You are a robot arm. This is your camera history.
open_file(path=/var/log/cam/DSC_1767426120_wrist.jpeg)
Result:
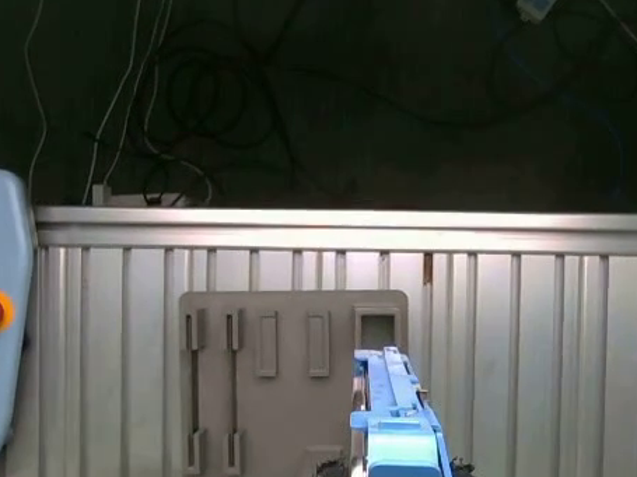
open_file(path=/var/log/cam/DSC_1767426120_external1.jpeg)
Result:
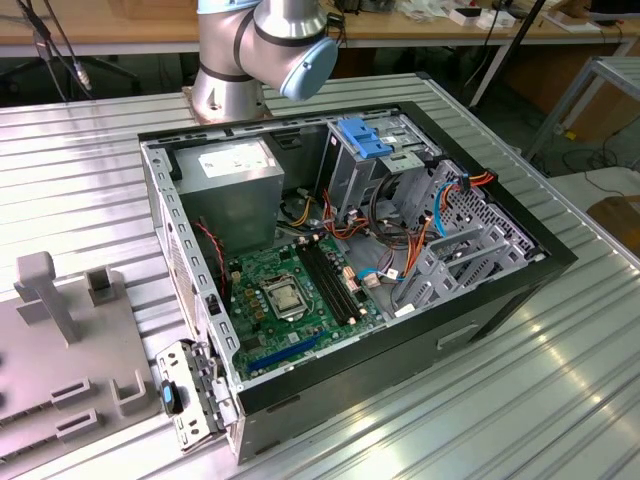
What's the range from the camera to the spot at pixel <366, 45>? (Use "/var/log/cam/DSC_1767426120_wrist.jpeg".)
roughly 1.35 metres
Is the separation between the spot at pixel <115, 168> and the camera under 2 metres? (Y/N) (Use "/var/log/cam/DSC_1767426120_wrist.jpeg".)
Y
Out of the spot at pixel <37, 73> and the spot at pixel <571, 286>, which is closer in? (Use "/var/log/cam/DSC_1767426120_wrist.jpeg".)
the spot at pixel <571, 286>
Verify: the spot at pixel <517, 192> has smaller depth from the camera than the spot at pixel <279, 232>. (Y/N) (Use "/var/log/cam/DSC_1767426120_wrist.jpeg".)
N
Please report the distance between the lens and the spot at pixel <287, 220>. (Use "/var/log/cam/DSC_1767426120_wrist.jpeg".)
roughly 0.51 metres
